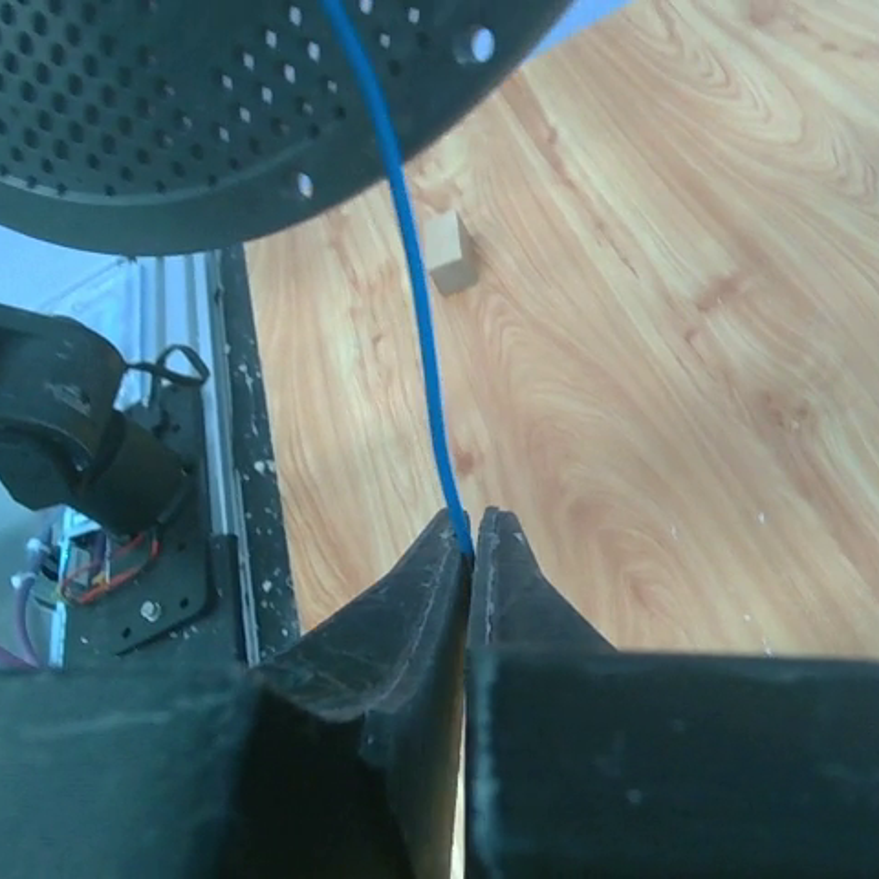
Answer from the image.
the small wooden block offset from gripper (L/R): Left 3.0 cm.
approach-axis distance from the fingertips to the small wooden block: 34.6 cm.
